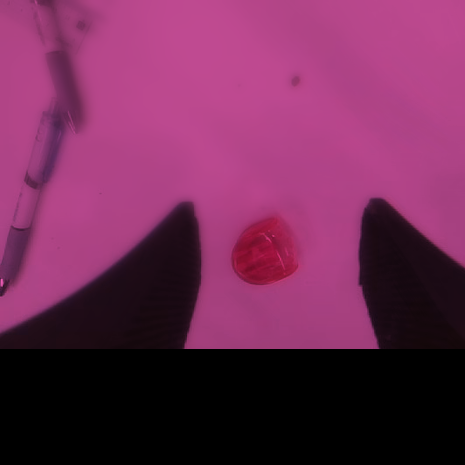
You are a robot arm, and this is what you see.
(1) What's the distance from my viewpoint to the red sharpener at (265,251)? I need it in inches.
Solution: ~10.9 inches.
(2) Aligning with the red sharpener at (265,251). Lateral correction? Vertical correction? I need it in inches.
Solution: Left by 0.2 inches, then down by 4.6 inches.
